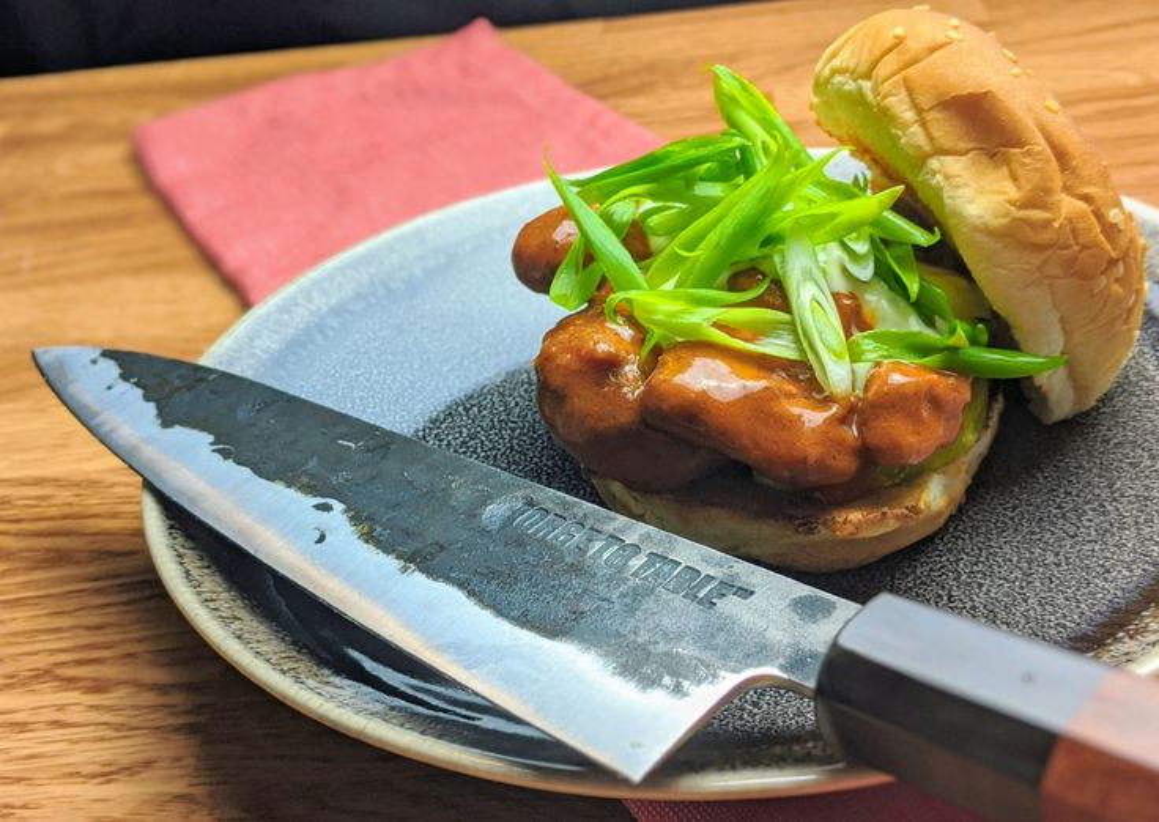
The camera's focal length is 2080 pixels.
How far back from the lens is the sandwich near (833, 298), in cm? roughly 50.5 cm
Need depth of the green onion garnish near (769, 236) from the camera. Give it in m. roughly 0.513 m
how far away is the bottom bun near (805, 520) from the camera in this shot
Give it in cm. roughly 49.5 cm
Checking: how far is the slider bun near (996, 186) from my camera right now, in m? roughly 0.495 m
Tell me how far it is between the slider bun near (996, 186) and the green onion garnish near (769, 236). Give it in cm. roughly 5.6 cm
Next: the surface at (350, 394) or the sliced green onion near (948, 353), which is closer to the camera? the sliced green onion near (948, 353)
